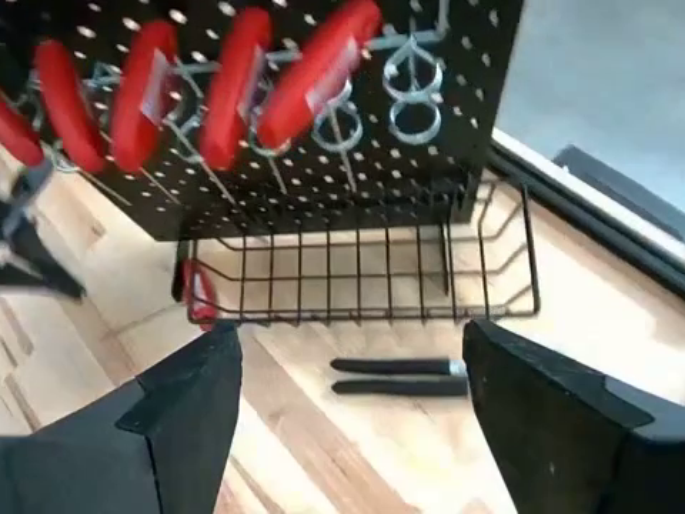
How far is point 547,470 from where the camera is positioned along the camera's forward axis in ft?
0.25

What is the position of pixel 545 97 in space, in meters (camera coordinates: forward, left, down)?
(1.424, -0.606, -0.477)

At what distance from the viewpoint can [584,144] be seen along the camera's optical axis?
53.00 inches

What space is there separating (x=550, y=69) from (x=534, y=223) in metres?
1.25

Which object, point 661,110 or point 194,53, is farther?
point 661,110

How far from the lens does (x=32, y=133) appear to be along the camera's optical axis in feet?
0.70

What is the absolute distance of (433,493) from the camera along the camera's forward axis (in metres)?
0.37

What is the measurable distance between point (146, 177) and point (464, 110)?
0.773ft

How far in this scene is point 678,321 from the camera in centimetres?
38.9

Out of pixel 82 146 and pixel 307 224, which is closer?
pixel 82 146

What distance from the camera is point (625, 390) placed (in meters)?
0.07

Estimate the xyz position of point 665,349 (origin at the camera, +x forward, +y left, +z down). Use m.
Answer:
(0.384, -0.257, 0.074)

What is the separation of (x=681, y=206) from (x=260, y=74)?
1363 millimetres

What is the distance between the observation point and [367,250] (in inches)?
17.62

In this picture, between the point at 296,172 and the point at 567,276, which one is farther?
the point at 567,276

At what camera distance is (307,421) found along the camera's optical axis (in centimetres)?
39.7

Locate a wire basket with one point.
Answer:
(361, 264)

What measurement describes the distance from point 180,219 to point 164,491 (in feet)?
1.26
